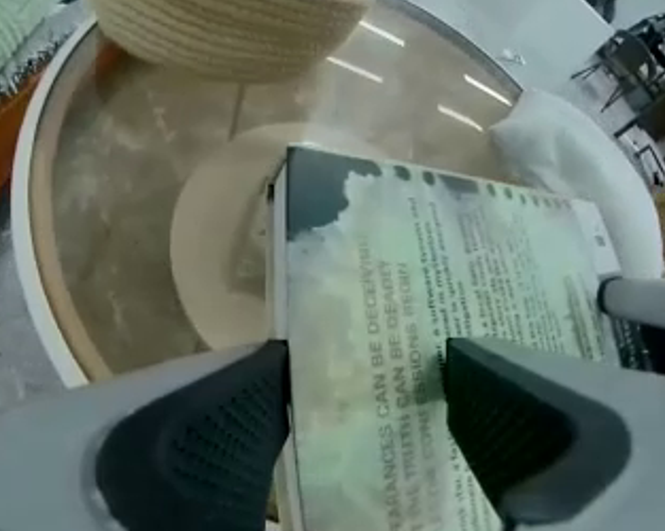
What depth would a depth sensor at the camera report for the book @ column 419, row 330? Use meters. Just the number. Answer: 0.125
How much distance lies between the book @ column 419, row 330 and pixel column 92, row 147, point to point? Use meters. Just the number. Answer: 0.203
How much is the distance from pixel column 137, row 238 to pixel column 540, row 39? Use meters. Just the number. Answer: 2.933
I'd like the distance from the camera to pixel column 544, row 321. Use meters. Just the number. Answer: 0.143
